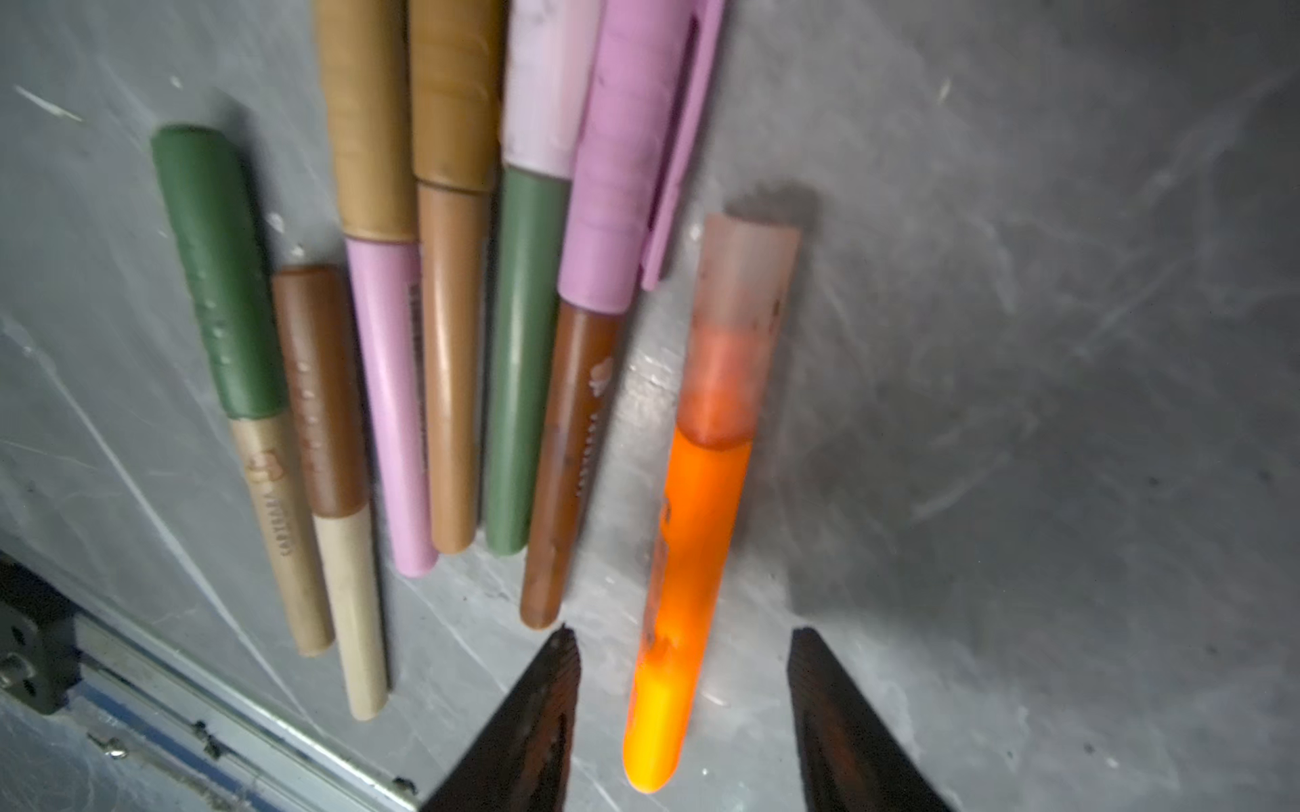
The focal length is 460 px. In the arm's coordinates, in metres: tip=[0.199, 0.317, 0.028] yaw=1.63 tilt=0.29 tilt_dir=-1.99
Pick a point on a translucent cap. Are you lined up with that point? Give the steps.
Translucent cap: pixel (741, 316)
Spot straight below the gripper: (677, 643)
Offset right in the picture: about 0.010 m
Offset up in the picture: about 0.066 m
Picture right, in the arm's axes = (cos(yaw), sin(yaw)) = (cos(1.63), sin(1.63)) = (-0.059, 0.998)
Picture up, in the arm's axes = (-sin(yaw), cos(yaw)) = (-0.998, -0.059)
Move = offset right * picture right + offset up * picture up = 0.010 * (-0.059, 0.998) + 0.066 * (-0.998, -0.059) = (-0.066, 0.006) m
Goal = tip + move = (0.199, 0.317) + (-0.066, 0.006) = (0.133, 0.323) m
Distance to move = sqrt((-0.066)^2 + 0.006^2) = 0.066 m
Lined up (within 0.02 m)? 0.066 >= 0.02, so no
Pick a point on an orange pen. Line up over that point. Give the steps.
Orange pen: pixel (703, 526)
Spot straight below the gripper: (677, 643)
Offset right in the picture: about 0.005 m
Offset up in the picture: about 0.028 m
Picture right, in the arm's axes = (cos(yaw), sin(yaw)) = (cos(1.63), sin(1.63)) = (-0.059, 0.998)
Picture up, in the arm's axes = (-sin(yaw), cos(yaw)) = (-0.998, -0.059)
Move = offset right * picture right + offset up * picture up = 0.005 * (-0.059, 0.998) + 0.028 * (-0.998, -0.059) = (-0.028, 0.003) m
Goal = tip + move = (0.199, 0.317) + (-0.028, 0.003) = (0.171, 0.320) m
Distance to move = sqrt((-0.028)^2 + 0.003^2) = 0.028 m
Already lined up (within 0.02 m)? 0.028 >= 0.02, so no
